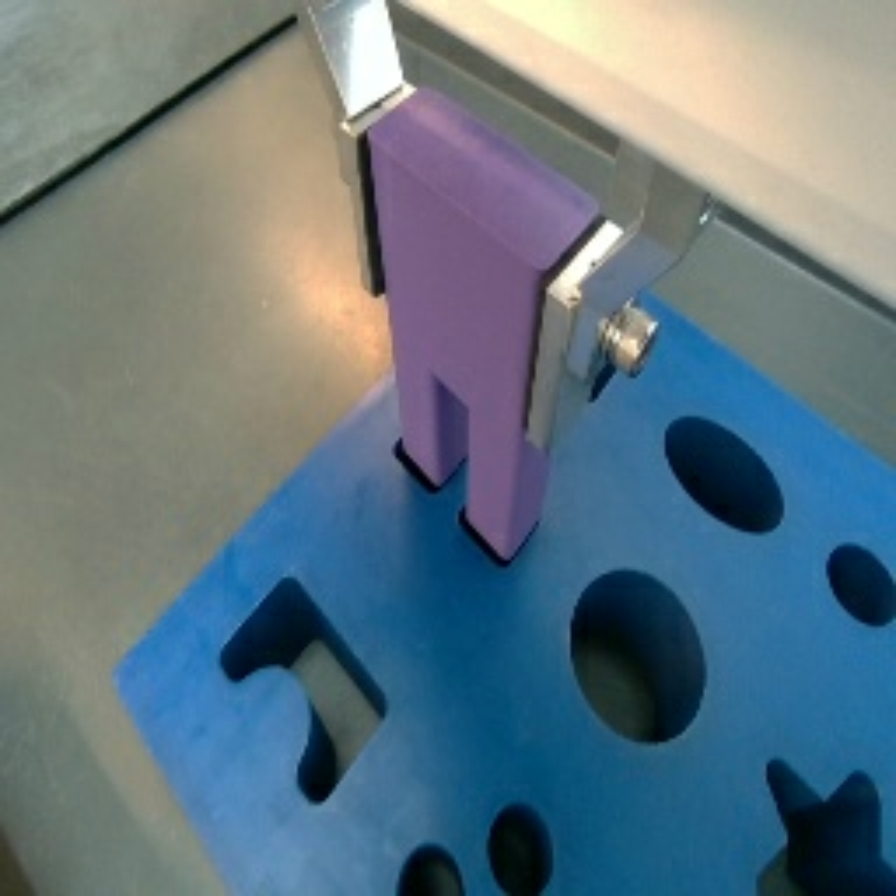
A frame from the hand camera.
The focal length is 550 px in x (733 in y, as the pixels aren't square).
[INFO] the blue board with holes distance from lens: 0.186 m
